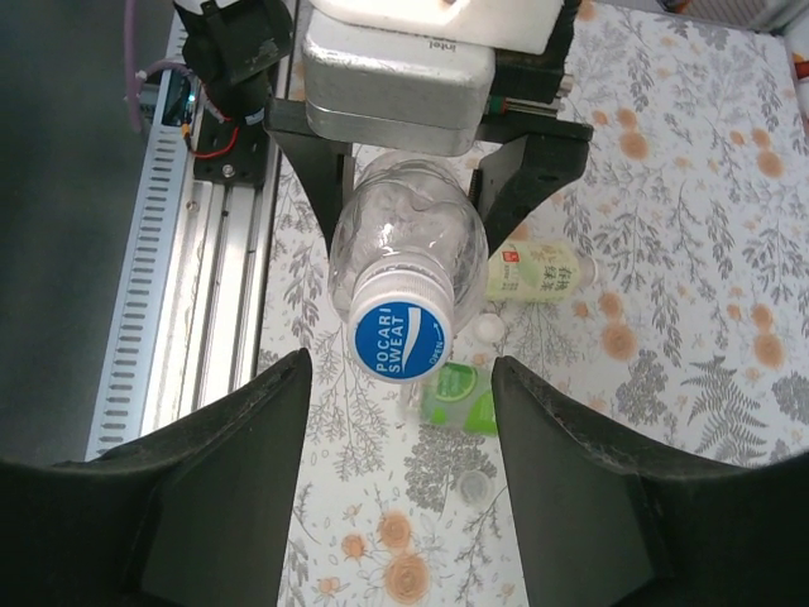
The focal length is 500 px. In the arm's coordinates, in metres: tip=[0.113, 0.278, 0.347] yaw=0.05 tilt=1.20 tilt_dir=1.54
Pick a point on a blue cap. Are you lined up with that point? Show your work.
Blue cap: at (402, 334)
Going straight down, the gripper lands at: (401, 365)
Offset right in the image ≈ -0.004 m
Offset up in the image ≈ 0.005 m
Image right, in the arm's axes = (cos(yaw), sin(yaw)) = (cos(0.05), sin(0.05)) = (0.999, 0.050)
Image up, in the arm's axes = (-sin(yaw), cos(yaw)) = (-0.050, 0.999)
Move = offset right × image right + offset up × image up = -0.004 × (0.999, 0.050) + 0.005 × (-0.050, 0.999) = (-0.004, 0.005) m
Target = tip + move = (0.113, 0.278) + (-0.004, 0.005) = (0.109, 0.283) m
Distance to move = √((-0.004)² + 0.005²) = 0.006 m
Lined up (within 0.02 m)? 0.006 < 0.02, so yes
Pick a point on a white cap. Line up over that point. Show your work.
White cap: at (489, 329)
Going straight down, the gripper lands at: (401, 365)
Offset right in the image ≈ 0.155 m
Offset up in the image ≈ 0.107 m
Image right, in the arm's axes = (cos(yaw), sin(yaw)) = (cos(0.05), sin(0.05)) = (0.999, 0.050)
Image up, in the arm's axes = (-sin(yaw), cos(yaw)) = (-0.050, 0.999)
Move = offset right × image right + offset up × image up = 0.155 × (0.999, 0.050) + 0.107 × (-0.050, 0.999) = (0.149, 0.115) m
Target = tip + move = (0.113, 0.278) + (0.149, 0.115) = (0.262, 0.393) m
Distance to move = √(0.149² + 0.115²) = 0.188 m
Lined up to begin with (within 0.02 m)? 0.188 ≥ 0.02, so no
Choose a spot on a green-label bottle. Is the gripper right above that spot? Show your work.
Green-label bottle: at (458, 396)
Going straight down, the gripper lands at: (401, 365)
Offset right in the image ≈ 0.103 m
Offset up in the image ≈ 0.030 m (measured parallel to the ground, though from here the point appears below the landing spot)
Image right, in the arm's axes = (cos(yaw), sin(yaw)) = (cos(0.05), sin(0.05)) = (0.999, 0.050)
Image up, in the arm's axes = (-sin(yaw), cos(yaw)) = (-0.050, 0.999)
Move = offset right × image right + offset up × image up = 0.103 × (0.999, 0.050) + 0.030 × (-0.050, 0.999) = (0.101, 0.035) m
Target = tip + move = (0.113, 0.278) + (0.101, 0.035) = (0.214, 0.313) m
Distance to move = √(0.101² + 0.035²) = 0.107 m
Lined up (within 0.02 m)? 0.107 ≥ 0.02, so no
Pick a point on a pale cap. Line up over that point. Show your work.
Pale cap: at (474, 486)
Going straight down, the gripper lands at: (401, 365)
Offset right in the image ≈ 0.136 m
Offset up in the image ≈ -0.047 m
Image right, in the arm's axes = (cos(yaw), sin(yaw)) = (cos(0.05), sin(0.05)) = (0.999, 0.050)
Image up, in the arm's axes = (-sin(yaw), cos(yaw)) = (-0.050, 0.999)
Move = offset right × image right + offset up × image up = 0.136 × (0.999, 0.050) + (-0.047) × (-0.050, 0.999) = (0.138, -0.040) m
Target = tip + move = (0.113, 0.278) + (0.138, -0.040) = (0.251, 0.238) m
Distance to move = √(0.138² + (-0.040)²) = 0.144 m
Lined up to begin with (within 0.02 m)? 0.144 ≥ 0.02, so no
